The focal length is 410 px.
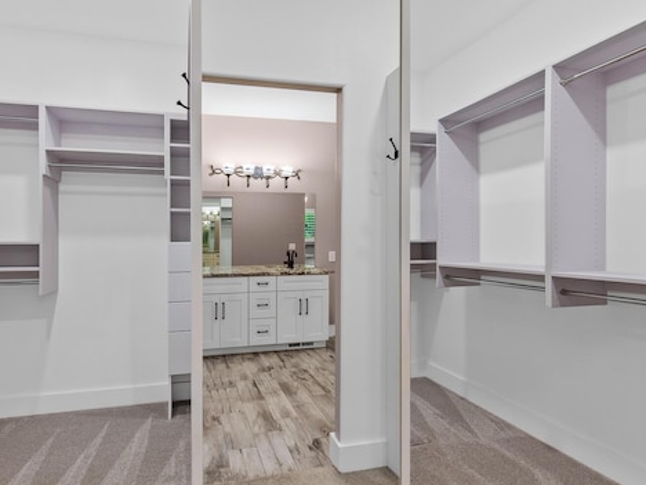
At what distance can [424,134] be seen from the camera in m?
2.33

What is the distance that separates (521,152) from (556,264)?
26.8 inches

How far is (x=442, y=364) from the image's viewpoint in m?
2.33

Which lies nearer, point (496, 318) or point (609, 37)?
point (609, 37)

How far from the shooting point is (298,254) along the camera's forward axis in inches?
65.5

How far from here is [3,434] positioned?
7.62ft

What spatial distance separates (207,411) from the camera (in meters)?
1.35

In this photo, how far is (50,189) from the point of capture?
2553mm

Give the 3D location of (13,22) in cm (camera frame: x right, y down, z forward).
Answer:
(-206, -145, 255)

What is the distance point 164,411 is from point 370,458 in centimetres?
164

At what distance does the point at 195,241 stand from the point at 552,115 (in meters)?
1.75

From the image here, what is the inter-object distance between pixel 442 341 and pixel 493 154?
1.10 m

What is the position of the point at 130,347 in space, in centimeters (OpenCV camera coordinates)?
(-142, 77, 287)

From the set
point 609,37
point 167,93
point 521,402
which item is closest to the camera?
point 609,37

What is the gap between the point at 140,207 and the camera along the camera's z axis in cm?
289

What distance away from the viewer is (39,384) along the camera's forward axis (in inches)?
105

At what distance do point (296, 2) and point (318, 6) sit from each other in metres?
0.09

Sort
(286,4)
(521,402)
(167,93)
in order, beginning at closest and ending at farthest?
(286,4) → (521,402) → (167,93)

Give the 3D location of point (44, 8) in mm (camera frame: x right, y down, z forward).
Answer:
(-1748, -1462, 2435)

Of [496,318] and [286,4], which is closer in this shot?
[286,4]

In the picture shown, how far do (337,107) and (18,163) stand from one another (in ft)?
7.51

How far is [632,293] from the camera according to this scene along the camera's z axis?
196 cm

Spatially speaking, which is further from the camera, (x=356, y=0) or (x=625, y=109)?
(x=625, y=109)
